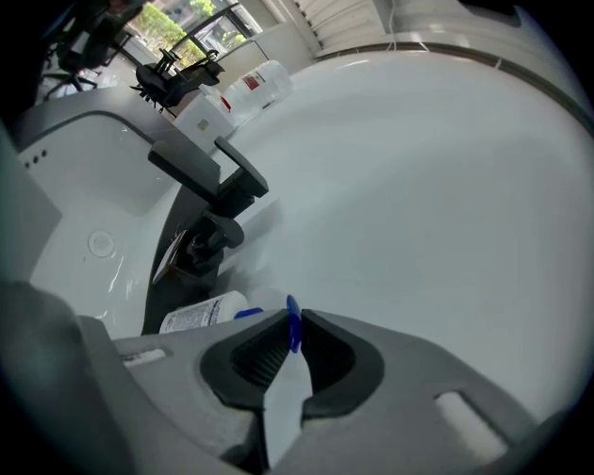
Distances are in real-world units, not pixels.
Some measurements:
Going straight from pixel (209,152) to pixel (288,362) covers 111.9 cm.
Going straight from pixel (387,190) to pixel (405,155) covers 8.0 cm.
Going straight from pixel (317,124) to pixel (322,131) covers 5.4 cm.
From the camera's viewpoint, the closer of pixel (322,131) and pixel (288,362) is pixel (288,362).
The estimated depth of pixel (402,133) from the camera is 18.2 cm.
